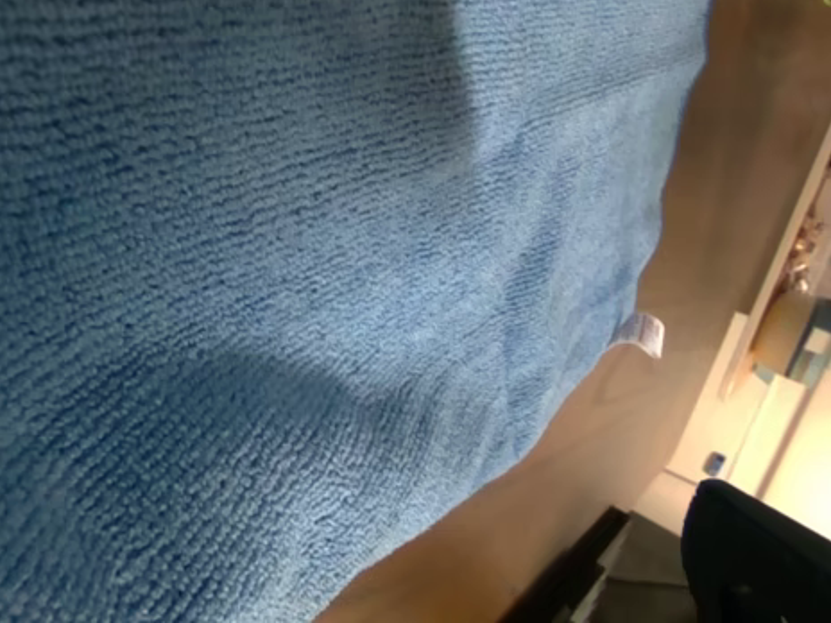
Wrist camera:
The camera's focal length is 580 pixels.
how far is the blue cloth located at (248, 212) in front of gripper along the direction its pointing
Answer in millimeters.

About 22 mm, forward only.

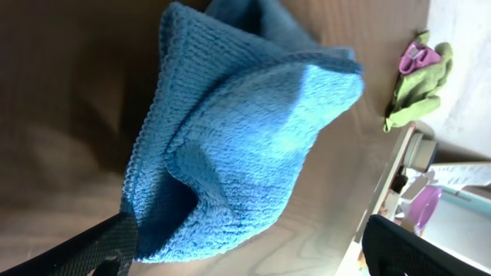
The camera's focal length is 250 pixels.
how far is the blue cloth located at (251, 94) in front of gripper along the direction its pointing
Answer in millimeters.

About 38 mm, forward only.

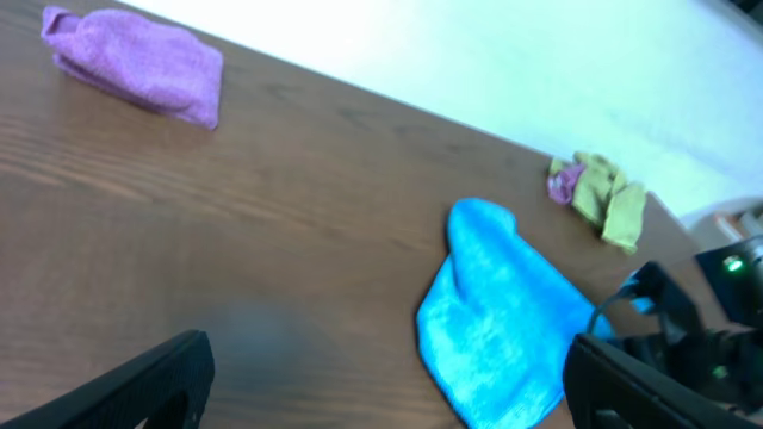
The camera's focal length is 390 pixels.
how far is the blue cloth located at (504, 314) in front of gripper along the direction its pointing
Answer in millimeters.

About 255 mm, forward only.

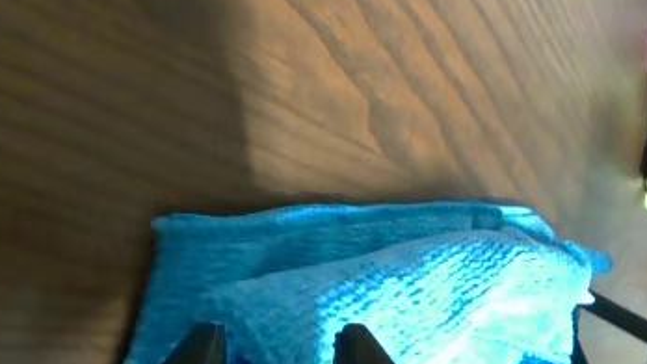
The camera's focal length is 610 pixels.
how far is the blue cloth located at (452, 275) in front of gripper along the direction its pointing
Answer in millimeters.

About 45 mm, forward only.

